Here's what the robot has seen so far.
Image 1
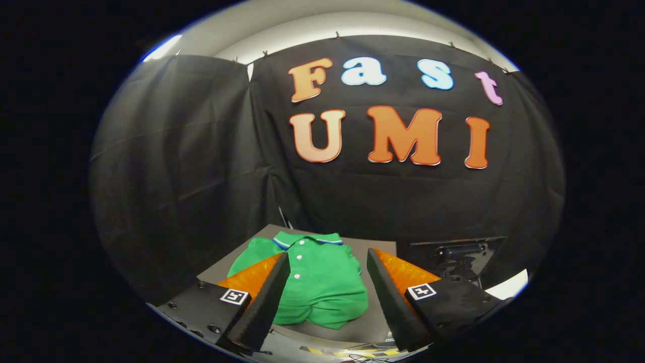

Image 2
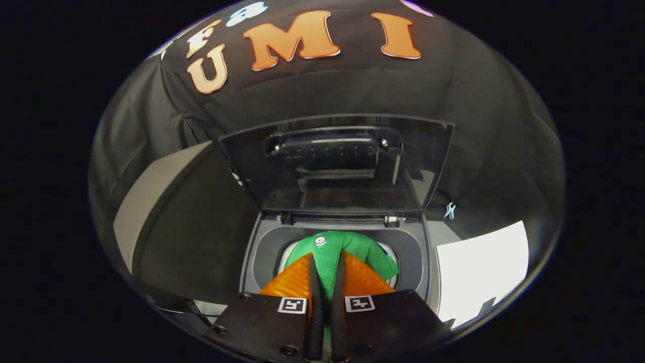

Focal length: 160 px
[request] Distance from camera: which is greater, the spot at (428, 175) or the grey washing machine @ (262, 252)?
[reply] The grey washing machine @ (262, 252)
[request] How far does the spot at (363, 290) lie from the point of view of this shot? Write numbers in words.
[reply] Eighty-three millimetres
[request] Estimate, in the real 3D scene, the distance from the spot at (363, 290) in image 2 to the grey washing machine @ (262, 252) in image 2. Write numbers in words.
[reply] Three hundred four millimetres
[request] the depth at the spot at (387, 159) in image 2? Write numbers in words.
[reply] Two hundred thirty-seven millimetres
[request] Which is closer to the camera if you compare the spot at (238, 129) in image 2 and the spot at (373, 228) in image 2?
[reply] The spot at (373, 228) in image 2
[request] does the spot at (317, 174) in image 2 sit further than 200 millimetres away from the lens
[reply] Yes
